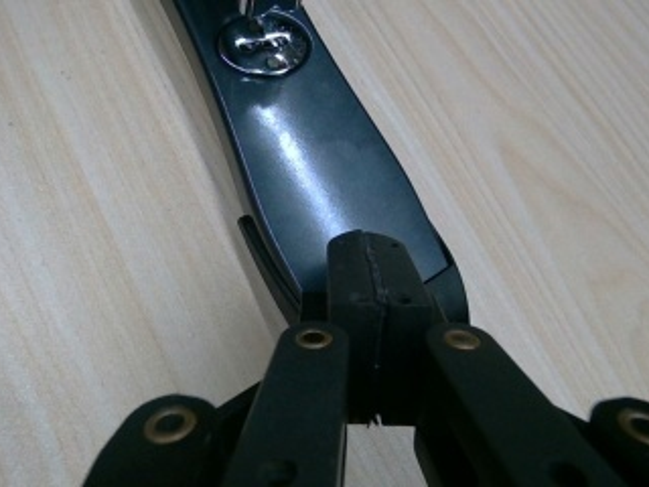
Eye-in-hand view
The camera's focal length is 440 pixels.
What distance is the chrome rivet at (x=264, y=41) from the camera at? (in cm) 13.0 centimeters
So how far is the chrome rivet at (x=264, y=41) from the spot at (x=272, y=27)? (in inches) 0.2 inches
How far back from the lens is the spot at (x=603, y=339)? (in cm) 14.7 centimeters
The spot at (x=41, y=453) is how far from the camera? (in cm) 9.8 centimeters
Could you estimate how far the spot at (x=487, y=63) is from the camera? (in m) 0.176 meters
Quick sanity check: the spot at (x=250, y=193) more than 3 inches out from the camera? yes
